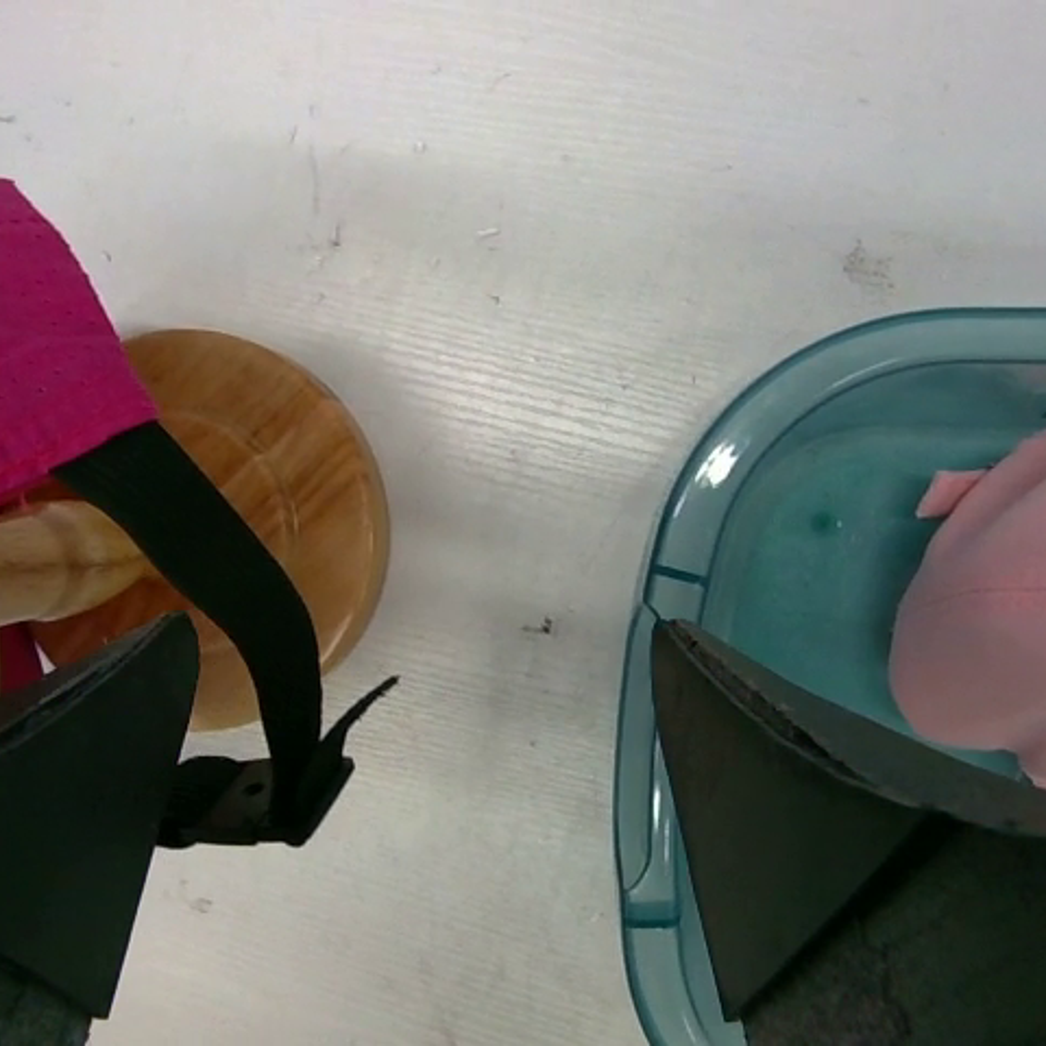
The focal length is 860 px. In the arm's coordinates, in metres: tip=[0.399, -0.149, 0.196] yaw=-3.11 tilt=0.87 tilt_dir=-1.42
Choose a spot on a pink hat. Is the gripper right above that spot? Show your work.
Pink hat: at (1023, 648)
Where the gripper would land: (517, 568)
Offset right in the picture ~ 0.139 m
Offset up in the picture ~ -0.013 m
Picture right, in the arm's axes = (cos(yaw), sin(yaw)) = (cos(-3.11), sin(-3.11)) = (-1.000, -0.032)
Picture up, in the arm's axes = (-sin(yaw), cos(yaw)) = (0.032, -1.000)
Move = offset right * picture right + offset up * picture up = 0.139 * (-1.000, -0.032) + (-0.013) * (0.032, -1.000) = (-0.139, 0.009) m
New position = tip + move = (0.399, -0.149) + (-0.139, 0.009) = (0.260, -0.140) m
Length of the move = sqrt((-0.139)**2 + 0.009**2) = 0.139 m
Lined up (within 0.02 m)? 0.139 >= 0.02, so no
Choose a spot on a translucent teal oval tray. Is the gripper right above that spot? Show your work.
Translucent teal oval tray: at (787, 545)
Where the gripper would land: (517, 568)
Offset right in the picture ~ 0.098 m
Offset up in the picture ~ 0.009 m
Picture right, in the arm's axes = (cos(yaw), sin(yaw)) = (cos(-3.11), sin(-3.11)) = (-1.000, -0.032)
Picture up, in the arm's axes = (-sin(yaw), cos(yaw)) = (0.032, -1.000)
Move = offset right * picture right + offset up * picture up = 0.098 * (-1.000, -0.032) + 0.009 * (0.032, -1.000) = (-0.098, -0.012) m
New position = tip + move = (0.399, -0.149) + (-0.098, -0.012) = (0.301, -0.161) m
Length of the move = sqrt((-0.098)**2 + (-0.012)**2) = 0.099 m
Lined up (within 0.02 m)? 0.099 >= 0.02, so no
